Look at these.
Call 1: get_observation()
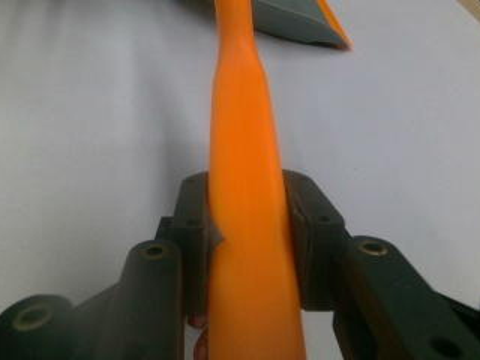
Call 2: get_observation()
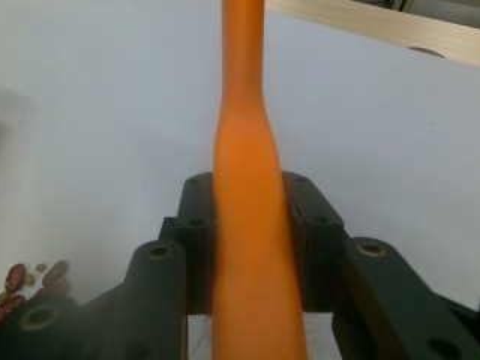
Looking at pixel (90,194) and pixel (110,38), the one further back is pixel (110,38).
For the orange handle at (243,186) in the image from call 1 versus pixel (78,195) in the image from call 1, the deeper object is pixel (78,195) in the image from call 1.
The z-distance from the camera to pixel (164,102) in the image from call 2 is 241 millimeters.
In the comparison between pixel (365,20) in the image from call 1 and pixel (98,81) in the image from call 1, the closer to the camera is pixel (98,81) in the image from call 1.
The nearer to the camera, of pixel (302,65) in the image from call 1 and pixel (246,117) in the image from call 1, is pixel (246,117) in the image from call 1.
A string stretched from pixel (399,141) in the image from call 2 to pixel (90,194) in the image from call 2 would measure 201 millimeters.
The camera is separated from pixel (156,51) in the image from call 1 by 232 millimeters.
